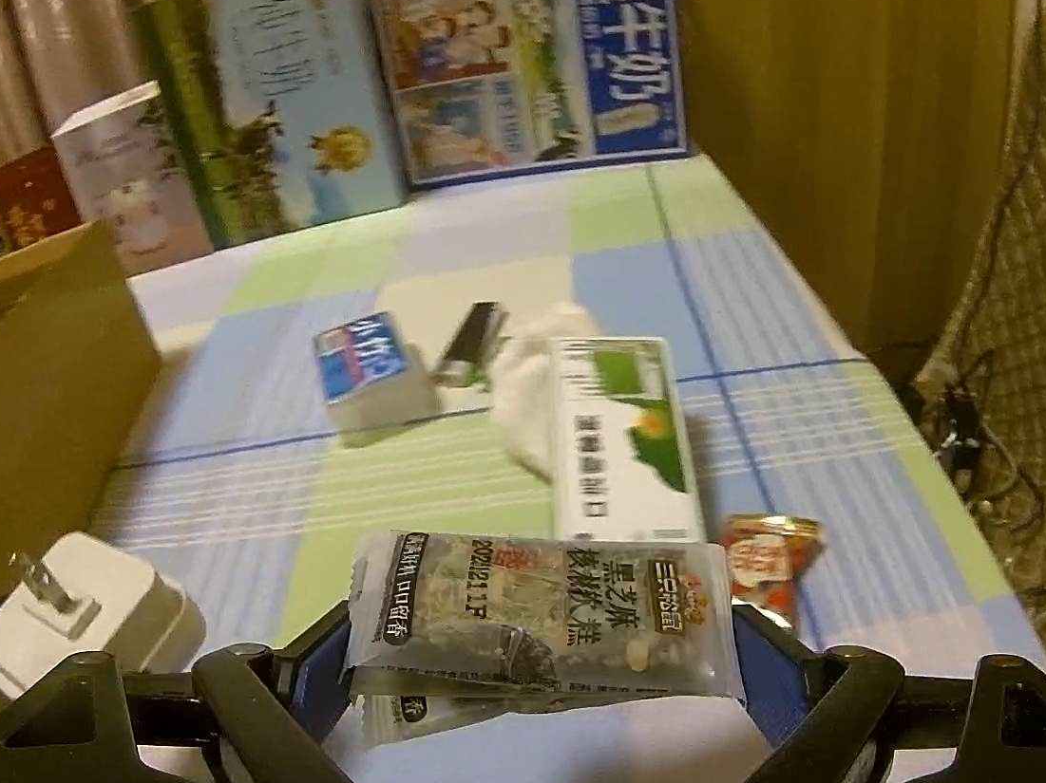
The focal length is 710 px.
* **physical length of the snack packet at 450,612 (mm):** 70
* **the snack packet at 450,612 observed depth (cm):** 12
